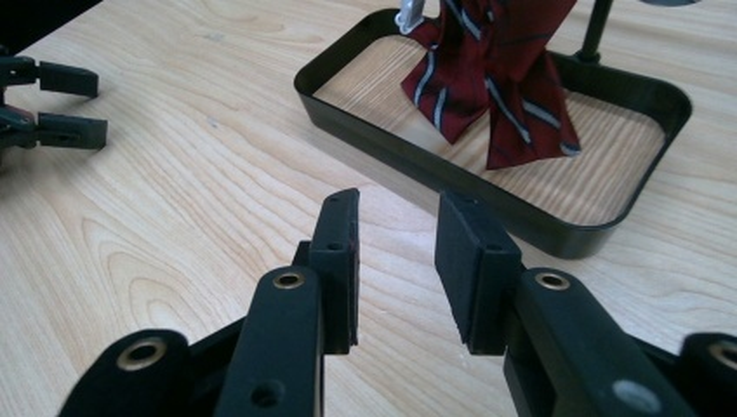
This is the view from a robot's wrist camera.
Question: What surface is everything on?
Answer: A light wood-grain tabletop.

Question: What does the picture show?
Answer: A robot gripper's open jaws are near a dark-rimmed tray with striped dark red fabric hanging over it, and another gripper is at the left.

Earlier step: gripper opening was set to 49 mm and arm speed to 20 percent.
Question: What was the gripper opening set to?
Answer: The gripper opening was set to 49 mm.

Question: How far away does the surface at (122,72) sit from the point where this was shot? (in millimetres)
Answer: 357 millimetres

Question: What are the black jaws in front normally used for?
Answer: They are used for gripping and holding objects.

